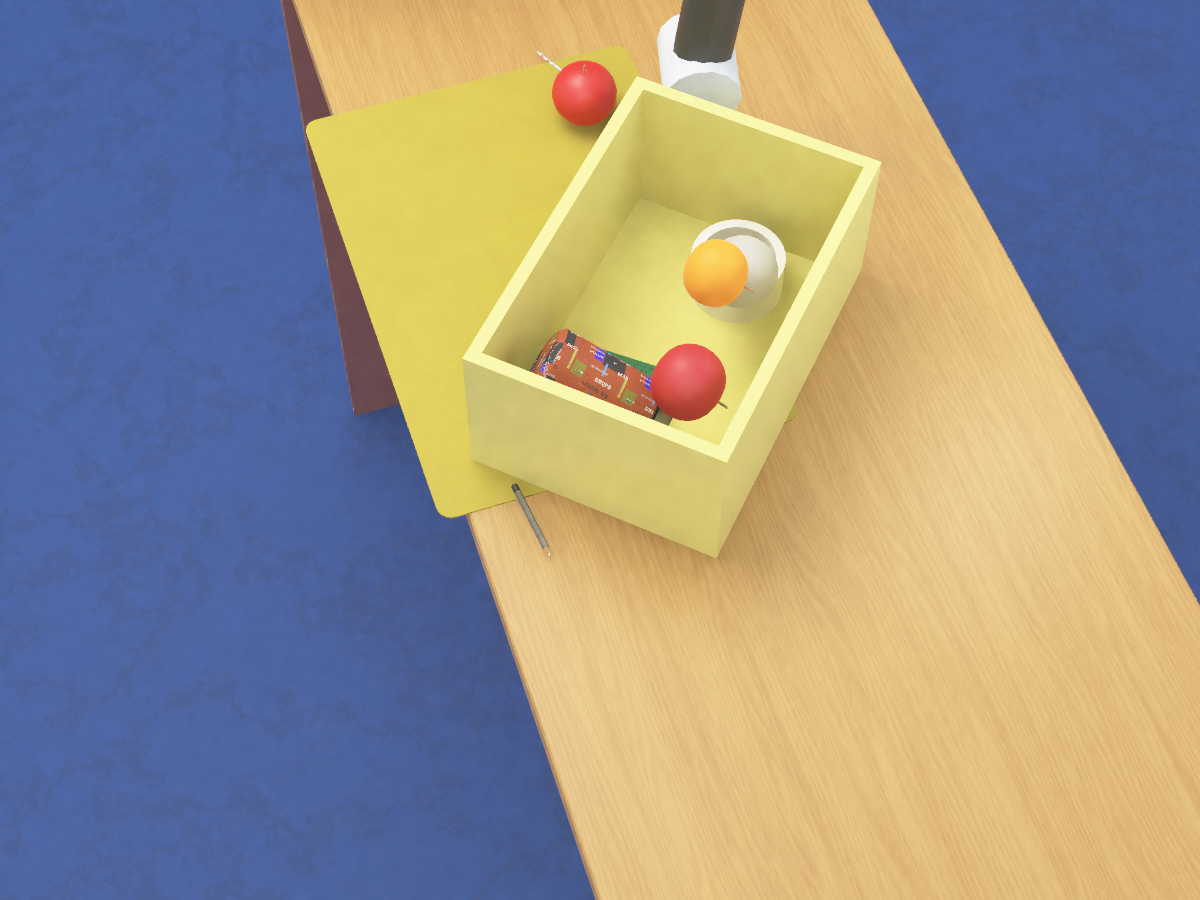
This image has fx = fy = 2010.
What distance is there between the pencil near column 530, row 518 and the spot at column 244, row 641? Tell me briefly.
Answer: Roughly 1.07 metres in a straight line.
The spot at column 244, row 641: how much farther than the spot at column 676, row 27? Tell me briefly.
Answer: 0.83 metres behind.
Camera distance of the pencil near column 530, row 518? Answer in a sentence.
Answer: The camera is 1.92 metres from the pencil near column 530, row 518.
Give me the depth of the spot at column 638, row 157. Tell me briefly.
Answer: Roughly 2.07 metres from the viewpoint.
